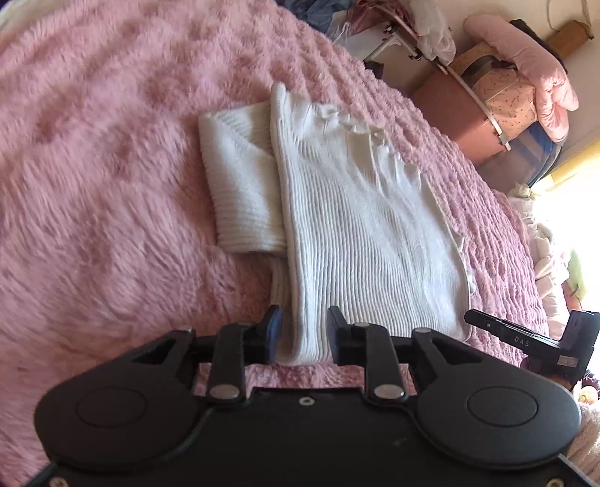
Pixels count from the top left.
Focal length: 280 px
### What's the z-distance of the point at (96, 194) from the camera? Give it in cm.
12.4 centimeters

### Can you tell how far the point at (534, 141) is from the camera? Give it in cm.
122.5 centimeters

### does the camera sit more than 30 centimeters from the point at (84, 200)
no

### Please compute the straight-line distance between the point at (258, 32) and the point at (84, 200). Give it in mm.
381 millimeters

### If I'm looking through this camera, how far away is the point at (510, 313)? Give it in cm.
57.3 centimeters

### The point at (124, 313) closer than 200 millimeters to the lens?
yes

